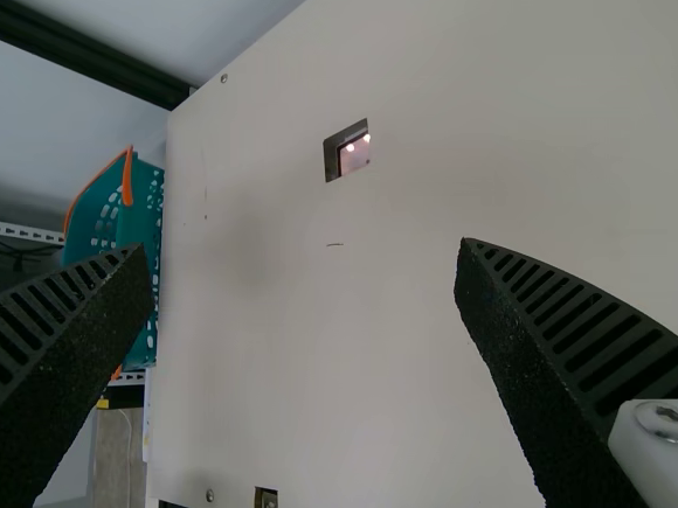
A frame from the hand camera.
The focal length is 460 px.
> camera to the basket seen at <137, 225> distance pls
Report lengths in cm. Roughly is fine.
around 71 cm
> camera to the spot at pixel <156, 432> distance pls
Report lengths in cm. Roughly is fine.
around 66 cm
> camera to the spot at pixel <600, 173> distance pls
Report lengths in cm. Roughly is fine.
around 31 cm
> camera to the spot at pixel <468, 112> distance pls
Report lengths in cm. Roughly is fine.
around 39 cm
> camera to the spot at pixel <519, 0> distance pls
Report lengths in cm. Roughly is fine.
around 37 cm
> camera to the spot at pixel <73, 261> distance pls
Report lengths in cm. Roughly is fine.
around 85 cm
